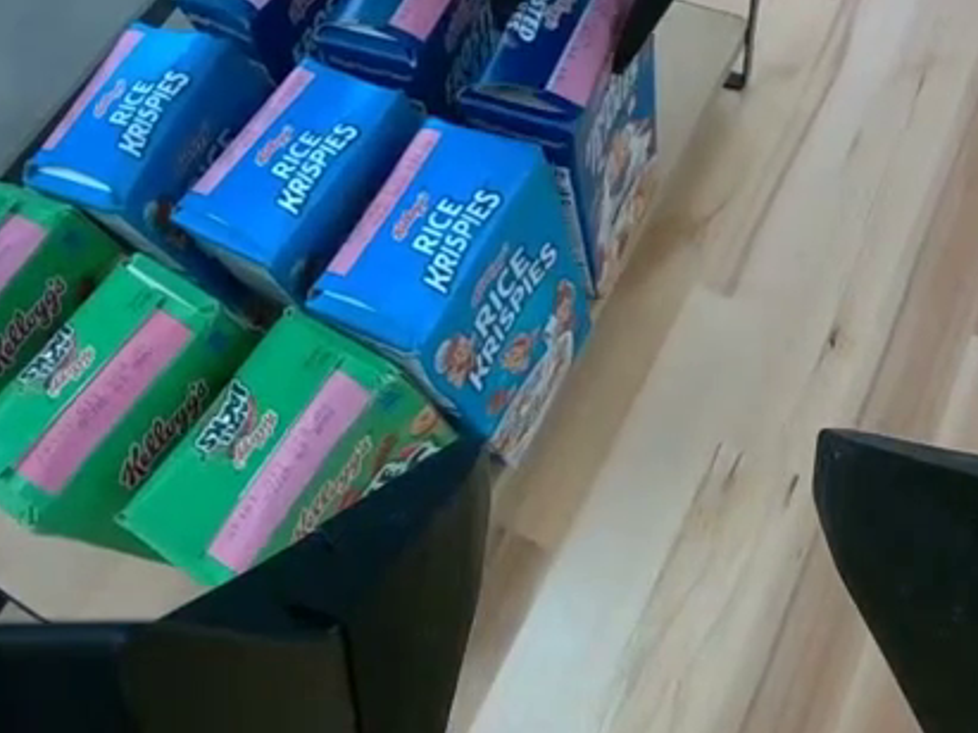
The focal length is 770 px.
If the gripper moves 7.6 centimeters in the direction it points, is it still short of the light blue tops at pixel [434, 241], or not? Yes
Where do I need to move, side to side and up and down, to be pointing at the light blue tops at pixel [434, 241]? (in cm) Just the number. Use signs: + is right and down. [-5.1, -0.6]
